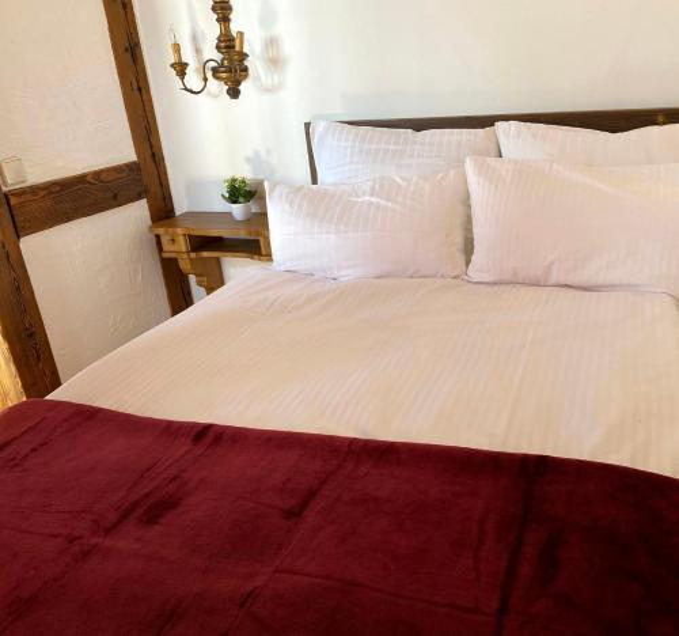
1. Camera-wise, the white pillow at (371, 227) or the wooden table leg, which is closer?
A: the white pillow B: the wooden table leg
A
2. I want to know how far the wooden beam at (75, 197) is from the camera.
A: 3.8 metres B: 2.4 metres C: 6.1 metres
A
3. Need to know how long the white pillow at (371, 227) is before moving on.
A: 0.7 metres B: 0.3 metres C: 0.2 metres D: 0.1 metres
A
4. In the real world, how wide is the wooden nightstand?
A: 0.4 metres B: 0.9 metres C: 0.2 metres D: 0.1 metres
A
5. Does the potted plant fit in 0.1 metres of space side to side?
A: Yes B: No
B
